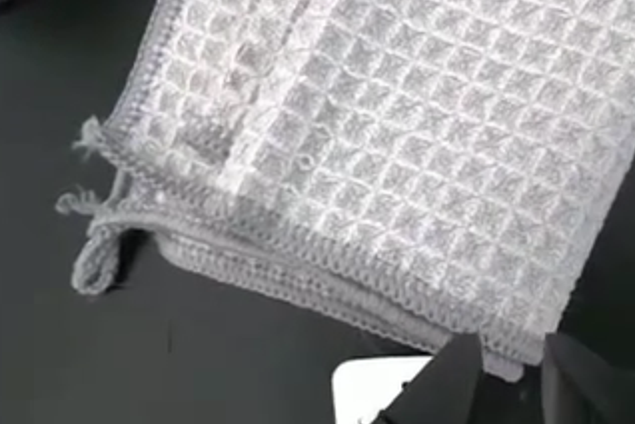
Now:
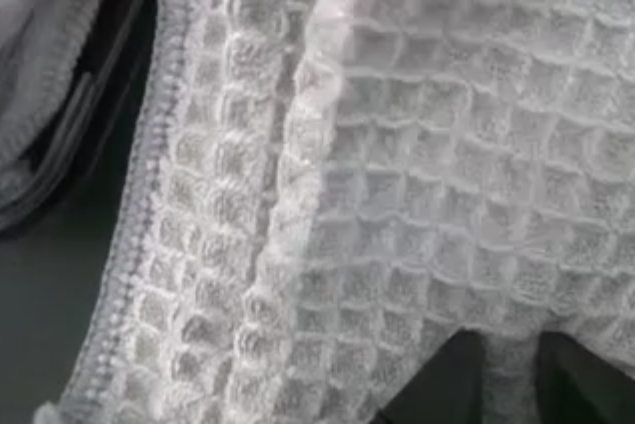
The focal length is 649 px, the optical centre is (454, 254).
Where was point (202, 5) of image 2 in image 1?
out of view
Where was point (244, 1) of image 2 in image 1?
out of view
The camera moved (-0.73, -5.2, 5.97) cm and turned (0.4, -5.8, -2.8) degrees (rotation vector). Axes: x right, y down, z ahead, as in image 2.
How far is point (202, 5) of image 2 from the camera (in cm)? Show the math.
In image 1: out of view, so can't triangulate
Depth ≈ 10.4 cm
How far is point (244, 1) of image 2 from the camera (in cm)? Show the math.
In image 1: out of view, so can't triangulate
Depth ≈ 10.3 cm
